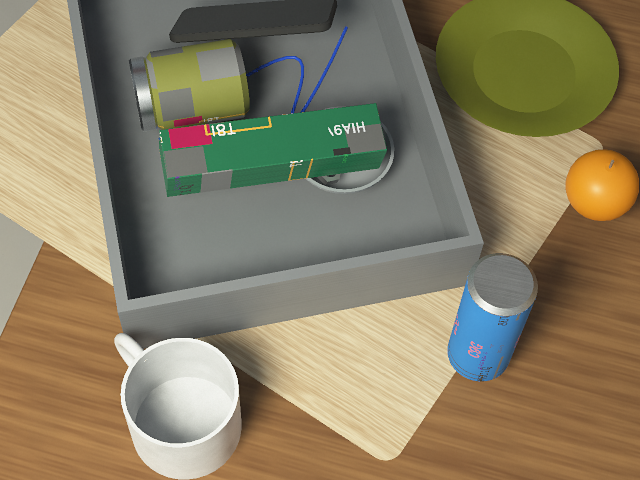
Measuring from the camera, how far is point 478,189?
109.6 centimetres

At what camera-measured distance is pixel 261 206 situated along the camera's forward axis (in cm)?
107.7

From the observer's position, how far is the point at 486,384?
100.2 centimetres

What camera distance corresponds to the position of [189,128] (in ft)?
3.346

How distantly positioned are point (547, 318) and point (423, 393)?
131 mm

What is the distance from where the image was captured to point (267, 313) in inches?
39.55

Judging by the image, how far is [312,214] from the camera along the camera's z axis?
1.074 m

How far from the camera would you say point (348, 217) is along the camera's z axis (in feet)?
3.523

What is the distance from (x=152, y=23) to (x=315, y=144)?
252 millimetres

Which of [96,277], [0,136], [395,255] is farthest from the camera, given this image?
[0,136]

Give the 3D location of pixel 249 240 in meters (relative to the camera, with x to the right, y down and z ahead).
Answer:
(-0.062, 0.000, 1.060)

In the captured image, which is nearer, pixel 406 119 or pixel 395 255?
pixel 395 255

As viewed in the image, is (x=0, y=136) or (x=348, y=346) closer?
(x=348, y=346)

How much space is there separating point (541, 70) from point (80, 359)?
51.4 centimetres

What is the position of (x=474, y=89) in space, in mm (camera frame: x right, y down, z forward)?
(147, -143, 1142)

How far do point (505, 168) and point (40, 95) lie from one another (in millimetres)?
441

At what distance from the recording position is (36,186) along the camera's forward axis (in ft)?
3.557
